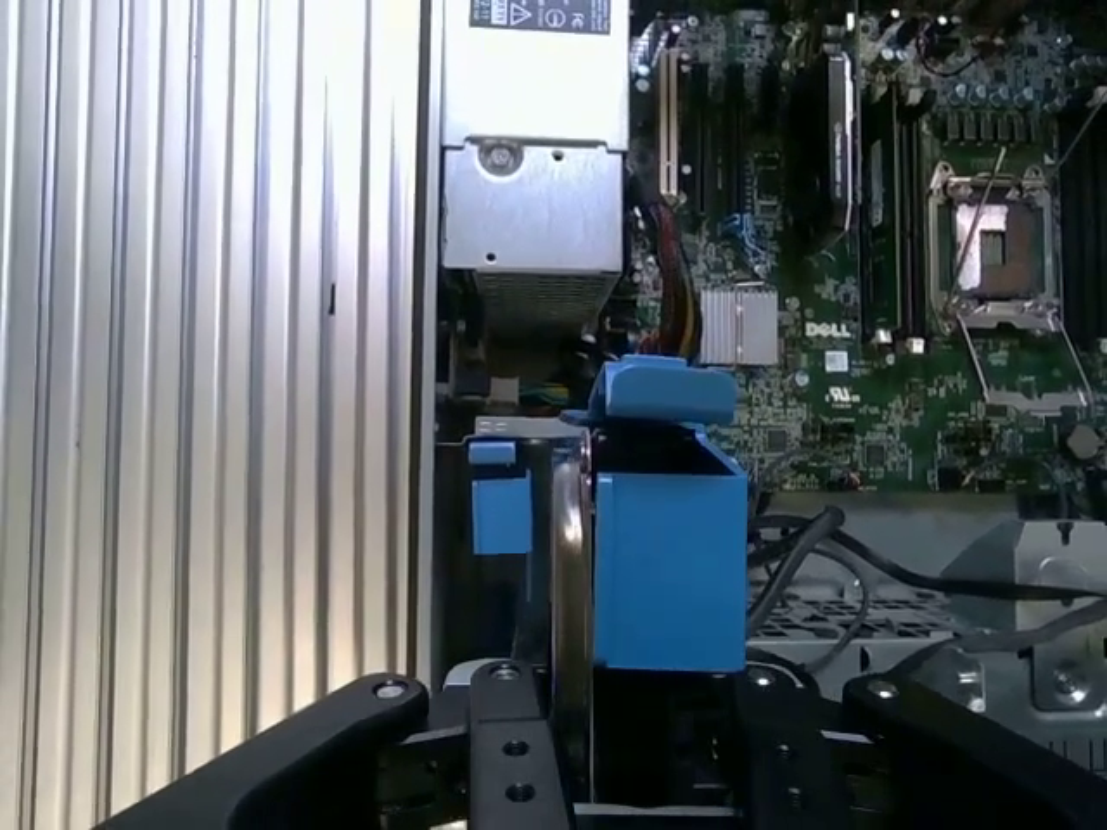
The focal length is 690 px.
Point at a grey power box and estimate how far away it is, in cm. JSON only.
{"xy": [537, 76], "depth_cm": 24.0}
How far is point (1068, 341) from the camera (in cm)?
37.8
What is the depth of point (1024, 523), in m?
0.312
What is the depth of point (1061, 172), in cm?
40.4
